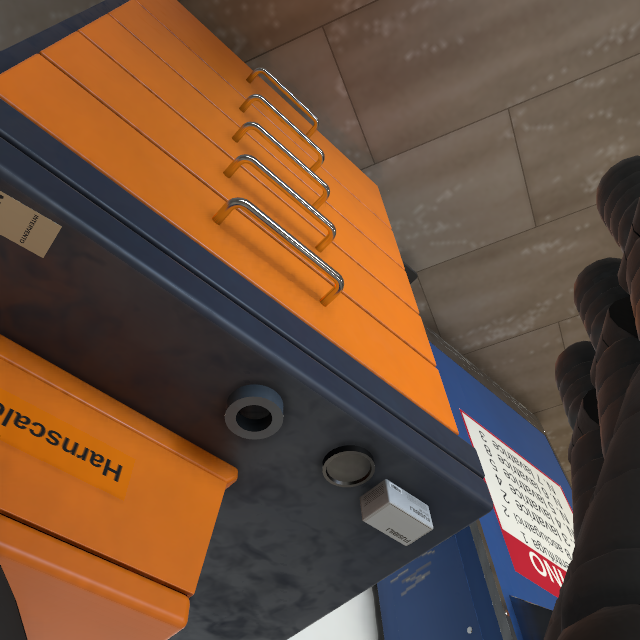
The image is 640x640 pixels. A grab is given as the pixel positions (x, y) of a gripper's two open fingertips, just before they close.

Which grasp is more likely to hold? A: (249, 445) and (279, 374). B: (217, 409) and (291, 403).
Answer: B

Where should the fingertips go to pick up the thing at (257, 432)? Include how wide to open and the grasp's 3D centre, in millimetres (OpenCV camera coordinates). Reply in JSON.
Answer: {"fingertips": [[201, 399], [306, 416]], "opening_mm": 89, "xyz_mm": [-55, 74, 506]}

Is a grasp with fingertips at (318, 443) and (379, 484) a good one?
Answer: No

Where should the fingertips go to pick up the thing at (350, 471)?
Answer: [[310, 467], [385, 459]]

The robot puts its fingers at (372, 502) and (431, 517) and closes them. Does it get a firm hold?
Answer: No

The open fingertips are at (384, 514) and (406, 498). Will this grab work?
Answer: No

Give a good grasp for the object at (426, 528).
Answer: [[369, 525], [425, 488]]

